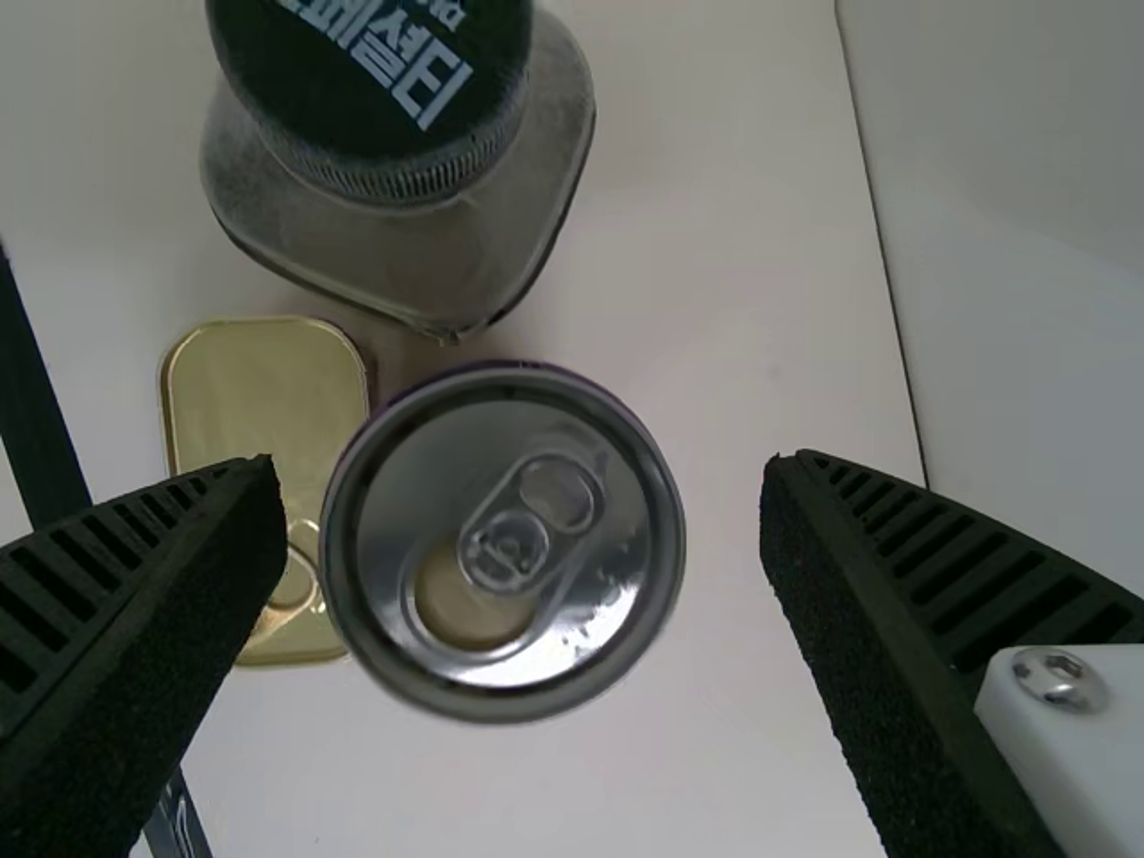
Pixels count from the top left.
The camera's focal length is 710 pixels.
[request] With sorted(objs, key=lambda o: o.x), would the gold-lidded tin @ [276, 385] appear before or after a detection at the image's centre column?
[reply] before
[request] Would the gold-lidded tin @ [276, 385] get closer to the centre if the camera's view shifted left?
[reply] yes
